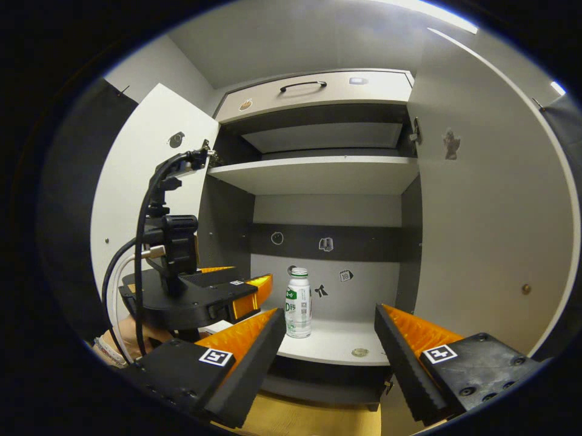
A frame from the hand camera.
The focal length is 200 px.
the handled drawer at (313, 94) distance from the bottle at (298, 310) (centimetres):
56.8
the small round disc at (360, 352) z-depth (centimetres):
30.1
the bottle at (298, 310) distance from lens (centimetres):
39.6
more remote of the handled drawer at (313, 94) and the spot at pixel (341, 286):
spot at pixel (341, 286)
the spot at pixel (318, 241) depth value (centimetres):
57.2
